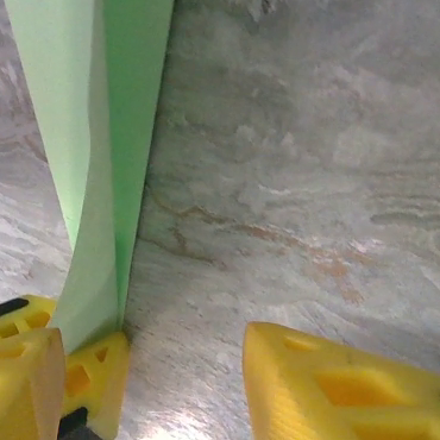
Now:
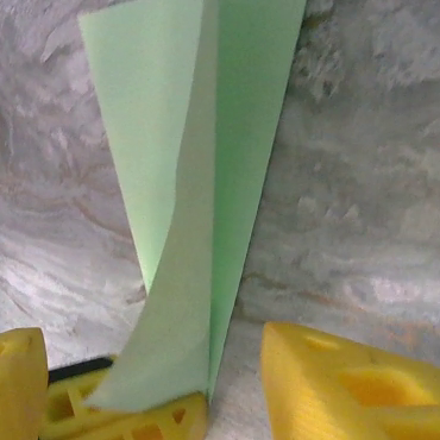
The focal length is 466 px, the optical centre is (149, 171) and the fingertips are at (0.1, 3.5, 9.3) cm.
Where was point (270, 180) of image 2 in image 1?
[208, 110]
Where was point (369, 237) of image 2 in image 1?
[303, 165]
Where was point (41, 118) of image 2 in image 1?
out of view
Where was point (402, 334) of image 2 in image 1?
[331, 265]
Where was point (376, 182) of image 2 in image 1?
[310, 106]
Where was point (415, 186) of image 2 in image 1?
[347, 109]
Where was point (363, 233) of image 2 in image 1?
[297, 161]
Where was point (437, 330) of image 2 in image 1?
[363, 258]
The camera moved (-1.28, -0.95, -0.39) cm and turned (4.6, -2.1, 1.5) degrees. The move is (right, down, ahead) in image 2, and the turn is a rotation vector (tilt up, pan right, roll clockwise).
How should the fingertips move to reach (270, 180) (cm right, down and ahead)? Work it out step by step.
Same point in image 1: (208, 110)
Lens distortion: small
Corrected for the turn = (208, 110) rotated by (-4.6, 2.1, -1.5) degrees = (224, 146)
Disparity in x = 224 − 270 = -46 px
Pixels from centre = 224 − 149 = 75 px
Depth = (focal length × move right − pixels from centre × move ahead) / disparity = (466 × (-1.28) − 75 × (-0.39)) / (-46) = (-596.48 − (-29.25)) / (-46) = -567.23 / (-46) = 12.3 cm
Right of the camera = (x − centre x) × depth / focal length = (270 − 149) × 12.3 / 466 = 3.2 cm
Down from the camera = (y − centre y) × depth / focal length = (180 − 171) × 12.3 / 466 = 0.2 cm
Offset = (right, down, depth) − fingertips = (3.2, 0.2, 12.3) − (0.1, 3.5, 9.3) = (3.1, -3.3, 3.0) cm
Between the fingers? no
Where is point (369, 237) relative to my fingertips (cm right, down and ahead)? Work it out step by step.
Same point in image 1: (303, 165)
Lens distortion: small
Corrected for the turn = (303, 165) rotated by (-4.6, 2.1, -1.5) degrees = (323, 198)
Disparity in x = 323 − 369 = -46 px
Pixels from centre = 323 − 149 = 174 px
Depth = (focal length × move right − pixels from centre × move ahead) / disparity = (466 × (-1.28) − 174 × (-0.39)) / (-46) = (-596.48 − (-67.86)) / (-46) = -528.62 / (-46) = 11.5 cm
Right of the camera = (x − centre x) × depth / focal length = (369 − 149) × 11.5 / 466 = 5.4 cm
Down from the camera = (y − centre y) × depth / focal length = (237 − 171) × 11.5 / 466 = 1.6 cm
Offset = (right, down, depth) − fingertips = (5.4, 1.6, 11.5) − (0.1, 3.5, 9.3) = (5.3, -1.9, 2.2) cm
Between the fingers? no
